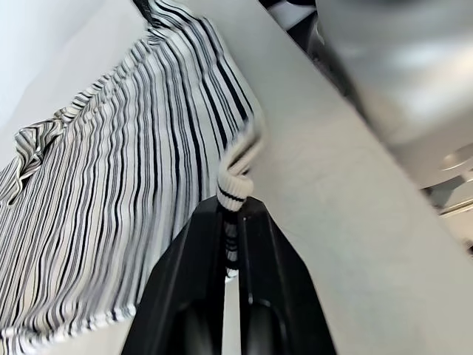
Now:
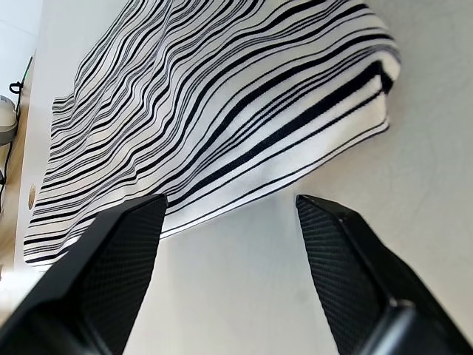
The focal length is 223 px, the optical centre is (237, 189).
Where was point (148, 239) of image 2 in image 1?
on the gripper
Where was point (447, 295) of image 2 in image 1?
out of view
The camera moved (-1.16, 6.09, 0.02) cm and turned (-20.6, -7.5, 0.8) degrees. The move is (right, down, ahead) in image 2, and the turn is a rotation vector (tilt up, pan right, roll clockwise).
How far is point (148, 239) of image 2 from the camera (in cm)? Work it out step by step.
In image 1: it moves with the camera, so can't triangulate
Estimated depth ≈ 8.3 cm
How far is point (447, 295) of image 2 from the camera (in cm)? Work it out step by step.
In image 1: out of view, so can't triangulate
Estimated depth ≈ 7.4 cm
